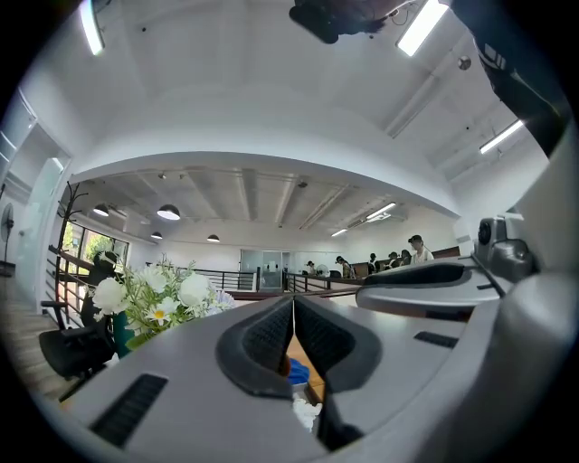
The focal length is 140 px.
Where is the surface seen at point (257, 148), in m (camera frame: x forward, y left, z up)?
(1.115, 0.288, 0.746)

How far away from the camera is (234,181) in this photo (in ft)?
12.060

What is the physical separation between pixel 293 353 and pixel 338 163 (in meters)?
1.557

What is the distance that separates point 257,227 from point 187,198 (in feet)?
10.370

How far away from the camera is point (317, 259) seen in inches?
239.13

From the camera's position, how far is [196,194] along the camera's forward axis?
404.5cm

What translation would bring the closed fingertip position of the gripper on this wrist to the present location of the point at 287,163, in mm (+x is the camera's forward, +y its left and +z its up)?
(1088, 26, 684)

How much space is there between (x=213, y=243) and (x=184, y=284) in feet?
21.442

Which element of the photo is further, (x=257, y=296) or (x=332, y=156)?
(x=332, y=156)

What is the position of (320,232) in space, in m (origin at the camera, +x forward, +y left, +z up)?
(6.499, -1.529, -0.113)

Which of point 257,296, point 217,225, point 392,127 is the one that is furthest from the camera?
point 217,225

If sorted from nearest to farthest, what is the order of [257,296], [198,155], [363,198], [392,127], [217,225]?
[257,296] < [198,155] < [392,127] < [363,198] < [217,225]

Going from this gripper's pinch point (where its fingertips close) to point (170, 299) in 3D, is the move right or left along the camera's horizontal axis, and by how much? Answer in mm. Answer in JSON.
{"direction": "left", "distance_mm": 129}

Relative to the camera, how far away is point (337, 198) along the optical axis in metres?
4.122

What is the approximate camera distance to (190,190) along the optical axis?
375.2cm

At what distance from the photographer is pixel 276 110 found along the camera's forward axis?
4.456ft

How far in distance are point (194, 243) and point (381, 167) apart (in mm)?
6993

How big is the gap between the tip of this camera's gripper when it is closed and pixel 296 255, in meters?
5.940

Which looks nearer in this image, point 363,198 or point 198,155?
point 198,155

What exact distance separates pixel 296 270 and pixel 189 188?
200.13 inches

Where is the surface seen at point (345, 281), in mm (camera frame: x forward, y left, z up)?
(1973, -876, -803)

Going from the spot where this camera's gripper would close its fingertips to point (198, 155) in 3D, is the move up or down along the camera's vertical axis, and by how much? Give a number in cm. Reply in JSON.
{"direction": "up", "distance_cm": 75.1}

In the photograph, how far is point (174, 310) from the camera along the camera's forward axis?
0.101 m

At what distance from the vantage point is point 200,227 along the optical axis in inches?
225.07

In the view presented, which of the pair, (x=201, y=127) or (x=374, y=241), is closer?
(x=201, y=127)

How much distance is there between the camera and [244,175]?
3.465 m

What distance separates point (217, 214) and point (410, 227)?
24.177ft
